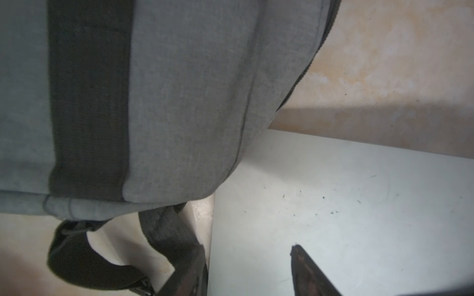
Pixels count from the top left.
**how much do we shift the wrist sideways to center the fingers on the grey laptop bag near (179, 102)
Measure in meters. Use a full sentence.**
The lateral offset of the grey laptop bag near (179, 102) from the gripper fingertips is 0.031 meters left.

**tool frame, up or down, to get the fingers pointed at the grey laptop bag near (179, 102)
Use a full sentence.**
In gripper coordinates, pointing straight at the grey laptop bag near (179, 102) requires the gripper to move up.

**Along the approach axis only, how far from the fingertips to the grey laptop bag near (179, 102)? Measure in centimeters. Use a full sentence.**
In the gripper's forward direction, the gap from the tips to the grey laptop bag near (179, 102) measures 2.5 centimeters.

